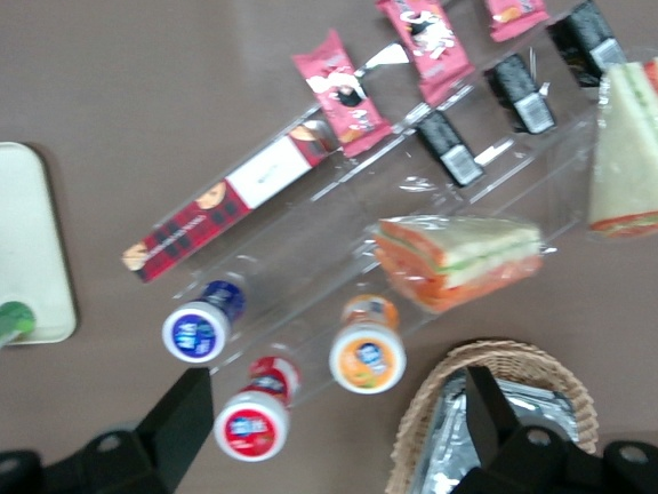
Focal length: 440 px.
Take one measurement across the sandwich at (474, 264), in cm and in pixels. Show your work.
Physical size ~ 14.1 cm
Endpoints: (380, 264), (540, 264)
Size in the image = 540 - 380 = 160 px
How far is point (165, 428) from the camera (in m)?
0.108
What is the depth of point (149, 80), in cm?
52.7
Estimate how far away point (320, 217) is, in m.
0.550
